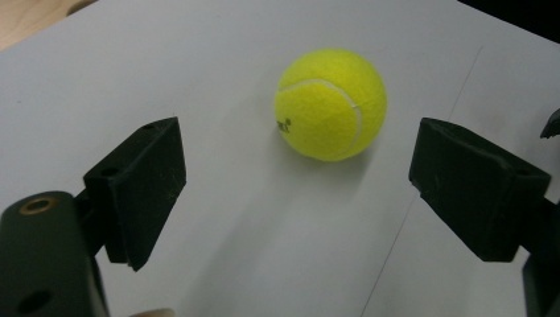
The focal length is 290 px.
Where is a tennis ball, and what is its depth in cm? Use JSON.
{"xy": [332, 98], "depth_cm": 14.4}
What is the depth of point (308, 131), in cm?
15.3
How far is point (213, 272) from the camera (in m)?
0.15
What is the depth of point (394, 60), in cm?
25.5
